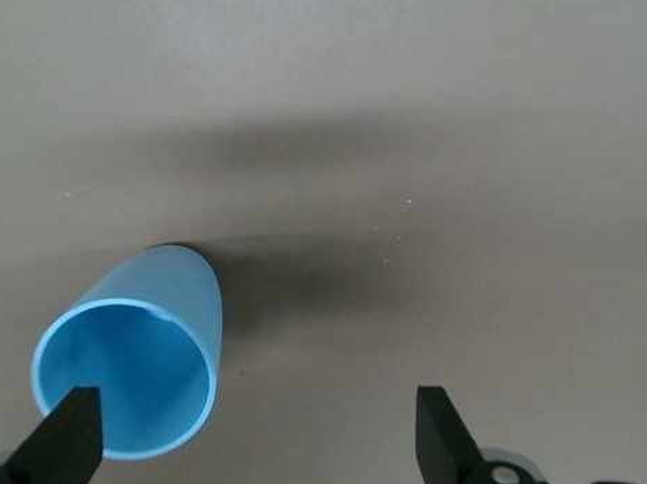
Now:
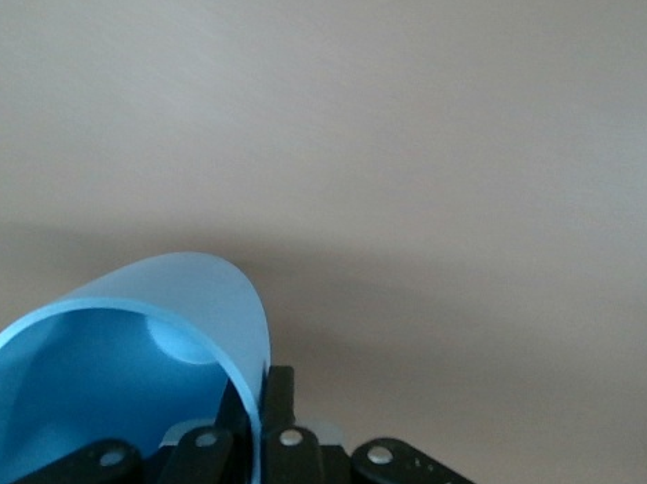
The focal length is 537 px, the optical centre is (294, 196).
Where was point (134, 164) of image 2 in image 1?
[597, 162]
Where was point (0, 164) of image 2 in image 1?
[486, 193]
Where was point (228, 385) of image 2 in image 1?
on the gripper
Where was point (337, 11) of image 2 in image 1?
out of view
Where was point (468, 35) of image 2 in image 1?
out of view
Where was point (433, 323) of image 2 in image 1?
out of view
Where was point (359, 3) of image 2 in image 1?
out of view
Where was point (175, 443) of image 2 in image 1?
on the gripper
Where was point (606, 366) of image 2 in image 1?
out of view
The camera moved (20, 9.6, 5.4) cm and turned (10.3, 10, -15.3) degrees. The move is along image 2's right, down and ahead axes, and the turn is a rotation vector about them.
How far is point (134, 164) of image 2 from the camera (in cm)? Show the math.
Match in image 1: (597, 162)
Lens distortion: small
Without the rotation = (597, 162) rotated by (-10.3, -10, 15.3) degrees = (474, 321)
Shift in x = 474 - 134 = 340 px
Pixels from centre = 474 - 294 = 180 px
Depth = (focal length * move right - pixels from centre * move ahead) / shift = (537 * 20 - 180 * 5.4) / 340 = (10740 - 972) / 340 = 9768 / 340 = 28.7 cm
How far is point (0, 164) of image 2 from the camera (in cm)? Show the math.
Match in image 1: (486, 193)
Lens distortion: small
Without the rotation = (486, 193) rotated by (-10.3, -10, 15.3) degrees = (371, 325)
Shift in x = 371 - 0 = 371 px
Pixels from centre = 371 - 294 = 77 px
Depth = (focal length * move right - pixels from centre * move ahead) / shift = (537 * 20 - 77 * 5.4) / 371 = (10740 - 415.8) / 371 = 10324.2 / 371 = 27.8 cm
